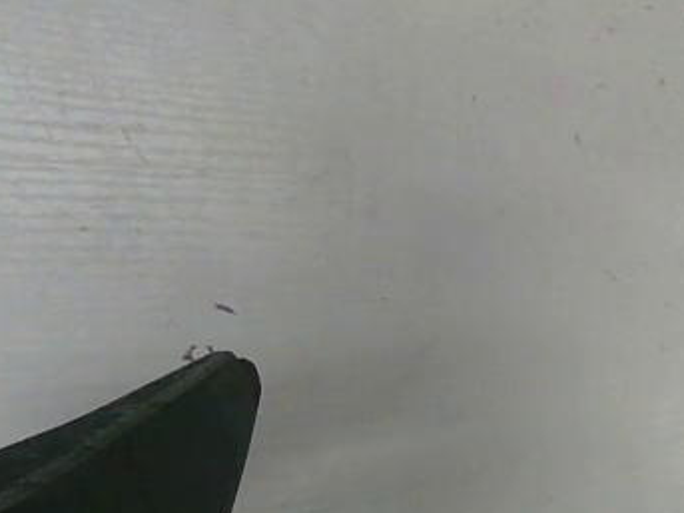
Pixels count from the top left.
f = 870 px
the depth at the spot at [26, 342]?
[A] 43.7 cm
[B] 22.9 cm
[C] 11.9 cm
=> [B] 22.9 cm
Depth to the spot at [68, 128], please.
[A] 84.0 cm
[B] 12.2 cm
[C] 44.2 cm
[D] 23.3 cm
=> [D] 23.3 cm
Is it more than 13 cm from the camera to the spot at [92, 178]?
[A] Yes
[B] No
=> [A] Yes
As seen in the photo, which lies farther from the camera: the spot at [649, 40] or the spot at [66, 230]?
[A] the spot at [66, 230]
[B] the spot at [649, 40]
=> [B] the spot at [649, 40]
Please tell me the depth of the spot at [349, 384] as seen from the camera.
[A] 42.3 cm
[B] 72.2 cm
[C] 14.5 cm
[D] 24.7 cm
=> [D] 24.7 cm
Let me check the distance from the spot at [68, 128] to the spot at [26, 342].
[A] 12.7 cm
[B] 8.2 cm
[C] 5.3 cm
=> [C] 5.3 cm
